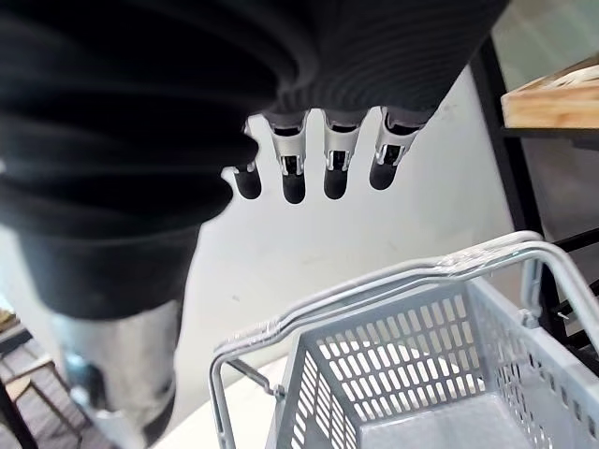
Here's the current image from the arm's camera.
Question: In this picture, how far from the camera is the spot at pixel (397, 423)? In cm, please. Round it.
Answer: 44

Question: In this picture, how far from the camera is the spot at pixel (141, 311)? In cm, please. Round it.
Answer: 7

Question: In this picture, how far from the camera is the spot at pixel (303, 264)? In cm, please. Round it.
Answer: 74

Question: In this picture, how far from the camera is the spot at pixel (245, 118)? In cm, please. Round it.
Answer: 6

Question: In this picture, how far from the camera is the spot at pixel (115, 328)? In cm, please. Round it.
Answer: 7

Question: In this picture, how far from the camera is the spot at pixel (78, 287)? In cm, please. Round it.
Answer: 6

